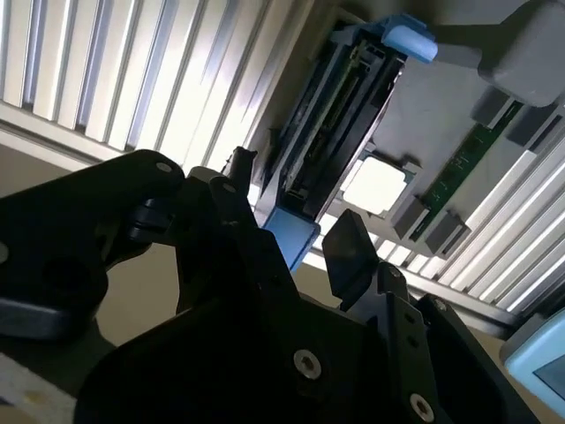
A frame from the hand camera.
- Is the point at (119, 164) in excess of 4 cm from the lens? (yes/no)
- yes
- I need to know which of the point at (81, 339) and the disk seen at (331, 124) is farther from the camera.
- the disk seen at (331, 124)
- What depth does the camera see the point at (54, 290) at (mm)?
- 57 mm
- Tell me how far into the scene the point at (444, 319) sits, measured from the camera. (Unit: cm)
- 10.2 cm
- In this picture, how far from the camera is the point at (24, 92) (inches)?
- 10.4 in
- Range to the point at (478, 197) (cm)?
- 30.8 cm
